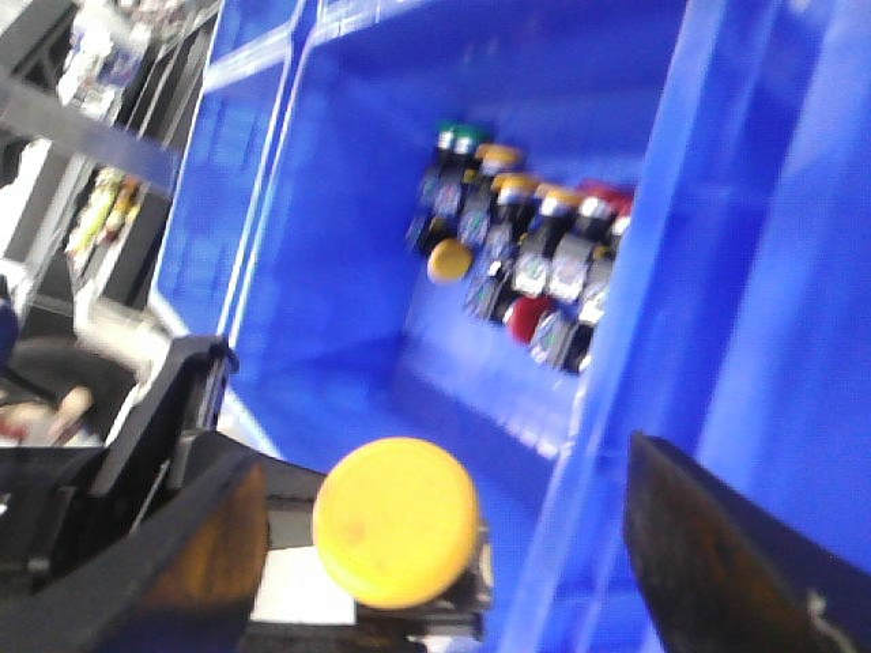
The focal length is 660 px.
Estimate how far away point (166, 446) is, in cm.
20.8
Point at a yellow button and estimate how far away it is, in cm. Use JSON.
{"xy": [398, 517], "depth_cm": 13.9}
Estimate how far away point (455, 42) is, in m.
0.457
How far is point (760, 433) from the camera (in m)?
0.186
